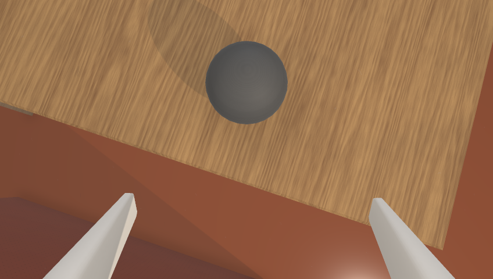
The distance separating the ball located at (x=246, y=82) from the fingertips is 12.1 cm.
Point (x=444, y=170) lies to the gripper's right.
Measured along the approach axis, the fingertips are short of point (x=444, y=170) by 14.3 cm.
The arm's lateral step to align the jaws with point (x=225, y=135) is 2.3 cm to the left.
In this image, point (x=86, y=81) sits on the gripper's left.
